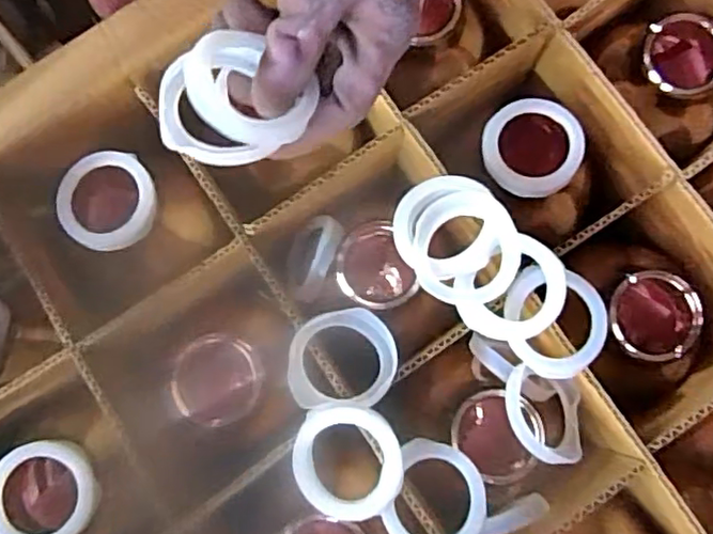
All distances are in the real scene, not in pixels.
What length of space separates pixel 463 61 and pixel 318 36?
18.8cm

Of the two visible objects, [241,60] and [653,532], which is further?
[653,532]

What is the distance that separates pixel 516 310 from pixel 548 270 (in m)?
0.028

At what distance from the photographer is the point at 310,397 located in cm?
36.2

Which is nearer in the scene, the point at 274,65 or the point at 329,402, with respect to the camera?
the point at 274,65

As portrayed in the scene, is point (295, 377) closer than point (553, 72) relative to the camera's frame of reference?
Yes

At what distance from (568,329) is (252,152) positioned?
0.653ft

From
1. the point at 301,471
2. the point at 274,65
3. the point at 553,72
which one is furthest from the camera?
the point at 553,72

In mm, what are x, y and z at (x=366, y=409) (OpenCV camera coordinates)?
(5, 75, 353)

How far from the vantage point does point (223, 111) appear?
0.952 ft

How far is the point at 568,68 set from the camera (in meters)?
0.426

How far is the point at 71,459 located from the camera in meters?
0.368

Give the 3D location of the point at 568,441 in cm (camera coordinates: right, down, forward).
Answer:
(11.8, 9.8, 37.5)

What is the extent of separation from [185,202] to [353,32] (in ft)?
0.603

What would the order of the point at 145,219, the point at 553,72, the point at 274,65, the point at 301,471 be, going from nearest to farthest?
the point at 274,65
the point at 301,471
the point at 145,219
the point at 553,72

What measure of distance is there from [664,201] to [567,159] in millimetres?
69

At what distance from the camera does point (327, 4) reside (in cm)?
27.5

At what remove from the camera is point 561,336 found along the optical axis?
370 millimetres

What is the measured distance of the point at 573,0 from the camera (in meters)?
0.454

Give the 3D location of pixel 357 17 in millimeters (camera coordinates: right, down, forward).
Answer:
(0, -107, 286)

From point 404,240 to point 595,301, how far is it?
4.39 inches

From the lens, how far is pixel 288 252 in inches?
17.17

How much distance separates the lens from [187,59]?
28.4 cm
